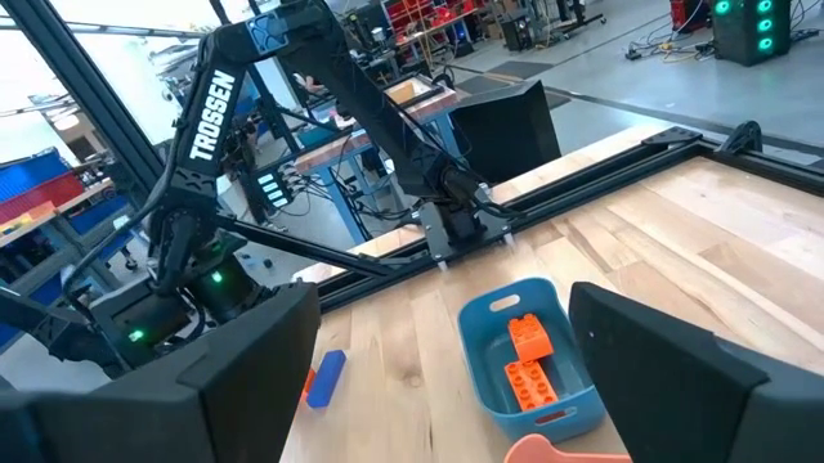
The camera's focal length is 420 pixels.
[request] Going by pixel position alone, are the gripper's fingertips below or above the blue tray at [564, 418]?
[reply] above
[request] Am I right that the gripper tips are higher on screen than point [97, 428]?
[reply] yes
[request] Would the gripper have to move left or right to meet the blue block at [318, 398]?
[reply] left
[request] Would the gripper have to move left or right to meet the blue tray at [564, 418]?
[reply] right
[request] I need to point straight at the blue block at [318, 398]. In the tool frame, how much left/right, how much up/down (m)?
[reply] left 0.119 metres, down 0.303 metres
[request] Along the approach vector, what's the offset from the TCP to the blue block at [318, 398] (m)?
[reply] 0.287 metres
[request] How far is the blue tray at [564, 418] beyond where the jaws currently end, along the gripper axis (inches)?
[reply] 5.7 inches
